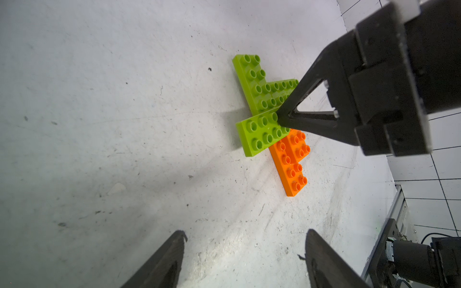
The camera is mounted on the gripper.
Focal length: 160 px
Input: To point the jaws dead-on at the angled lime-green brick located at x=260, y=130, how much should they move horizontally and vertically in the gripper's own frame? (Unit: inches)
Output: 0.9 to the right and 1.2 up
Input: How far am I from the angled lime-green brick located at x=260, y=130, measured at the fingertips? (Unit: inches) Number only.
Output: 3.5
